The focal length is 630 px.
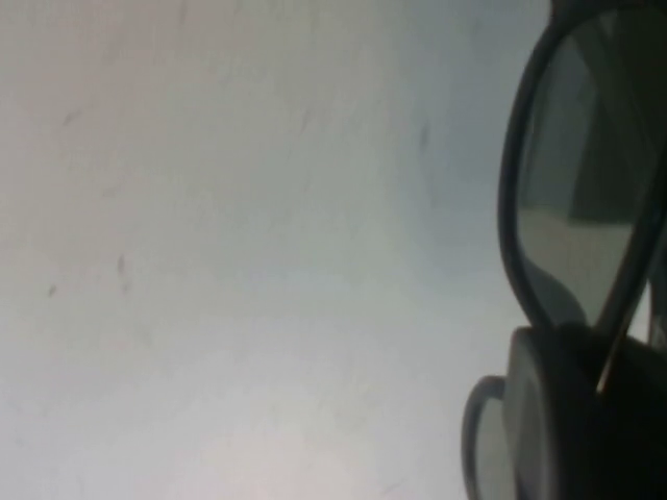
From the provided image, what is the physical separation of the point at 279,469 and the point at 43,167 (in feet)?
0.46

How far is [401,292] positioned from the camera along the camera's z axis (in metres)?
0.23

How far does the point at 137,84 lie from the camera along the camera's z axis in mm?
204

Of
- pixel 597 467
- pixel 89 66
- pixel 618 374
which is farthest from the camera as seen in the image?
pixel 89 66

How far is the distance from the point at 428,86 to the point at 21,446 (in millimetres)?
195

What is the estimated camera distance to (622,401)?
96 millimetres

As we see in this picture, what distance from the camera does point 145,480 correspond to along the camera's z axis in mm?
245

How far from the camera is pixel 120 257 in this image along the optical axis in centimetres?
22.0

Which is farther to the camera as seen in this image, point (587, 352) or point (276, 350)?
point (276, 350)

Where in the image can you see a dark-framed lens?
[579,208]

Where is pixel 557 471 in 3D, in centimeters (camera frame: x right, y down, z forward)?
(2.7, 2.5, 7.6)

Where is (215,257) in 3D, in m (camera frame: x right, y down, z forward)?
(-0.041, -0.002, 0.223)

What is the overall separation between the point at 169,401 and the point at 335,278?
7.8 cm

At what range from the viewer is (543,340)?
0.11 meters

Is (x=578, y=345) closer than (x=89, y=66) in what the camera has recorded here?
Yes

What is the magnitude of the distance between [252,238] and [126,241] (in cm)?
4.3

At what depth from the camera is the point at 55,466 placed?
23.9 cm

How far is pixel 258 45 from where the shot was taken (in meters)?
0.20
